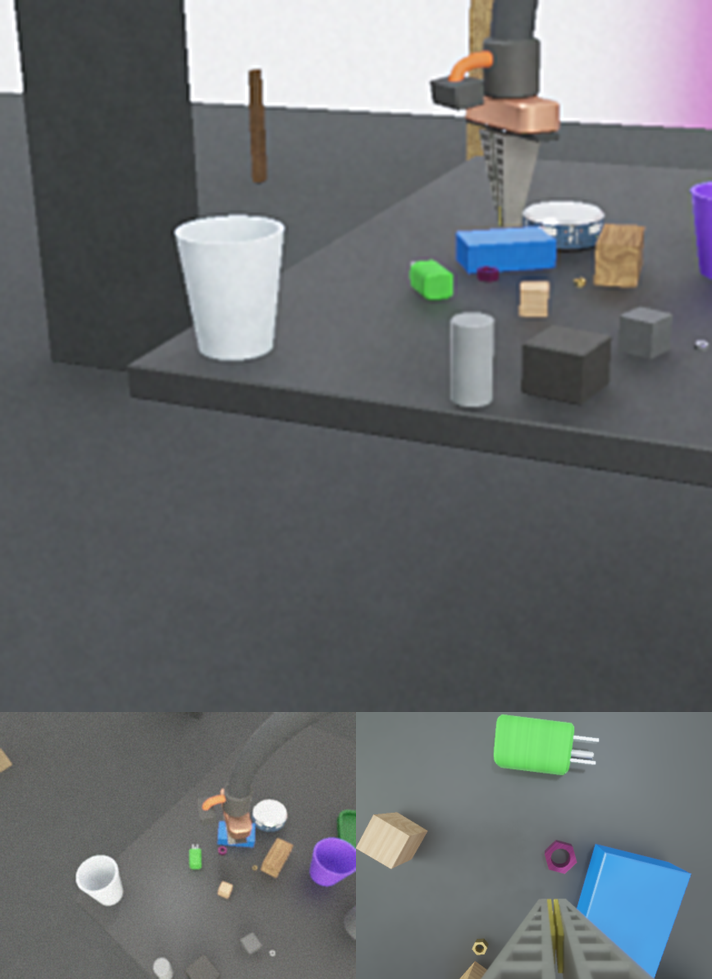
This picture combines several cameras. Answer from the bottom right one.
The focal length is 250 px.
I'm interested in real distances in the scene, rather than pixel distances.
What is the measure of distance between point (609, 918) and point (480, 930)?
0.308ft

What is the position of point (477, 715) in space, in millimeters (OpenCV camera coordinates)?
(-36, -84, 161)

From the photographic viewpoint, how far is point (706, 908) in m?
0.179

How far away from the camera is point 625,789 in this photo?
166mm

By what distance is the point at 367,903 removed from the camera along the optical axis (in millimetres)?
188

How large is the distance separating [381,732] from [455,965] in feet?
0.567

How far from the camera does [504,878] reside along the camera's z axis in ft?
0.593

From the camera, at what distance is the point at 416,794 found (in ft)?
0.564

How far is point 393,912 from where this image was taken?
189mm

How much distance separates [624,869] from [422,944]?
0.156 meters

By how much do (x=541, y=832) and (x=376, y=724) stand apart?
0.129 m

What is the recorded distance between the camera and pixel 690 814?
16.7cm

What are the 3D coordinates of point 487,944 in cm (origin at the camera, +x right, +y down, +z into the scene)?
(-3.4, 7.3, 18.9)

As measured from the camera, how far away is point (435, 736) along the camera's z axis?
0.164m

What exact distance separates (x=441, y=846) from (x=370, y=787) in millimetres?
61

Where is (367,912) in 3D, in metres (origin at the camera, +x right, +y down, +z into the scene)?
(-0.122, 0.049, 0.190)

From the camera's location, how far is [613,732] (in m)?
0.159
